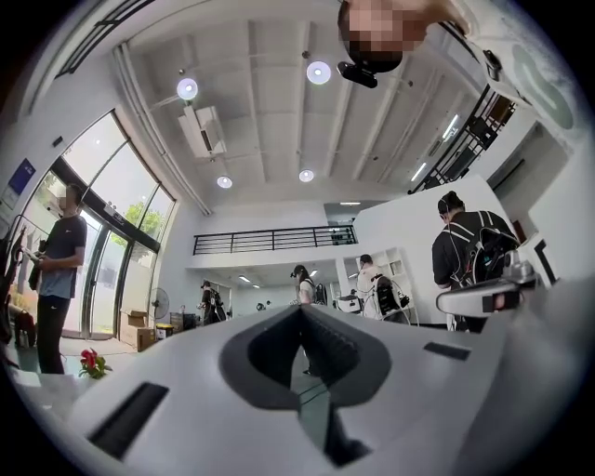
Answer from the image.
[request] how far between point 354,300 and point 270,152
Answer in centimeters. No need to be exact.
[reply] about 546 cm
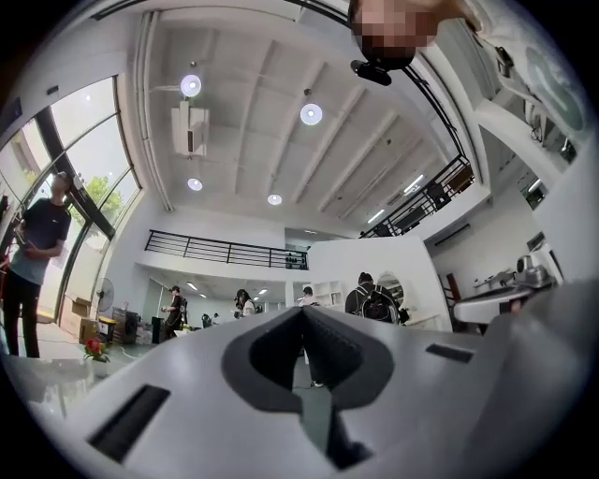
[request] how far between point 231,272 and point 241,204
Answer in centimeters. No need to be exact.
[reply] about 297 cm
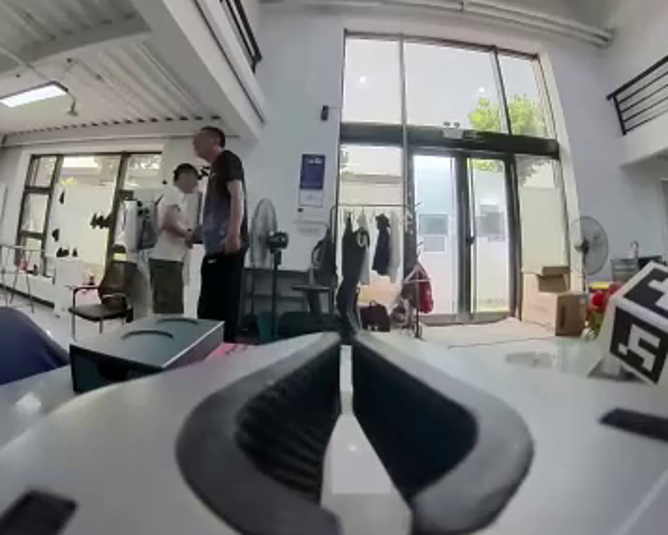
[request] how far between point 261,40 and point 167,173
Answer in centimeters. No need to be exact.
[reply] about 236 cm
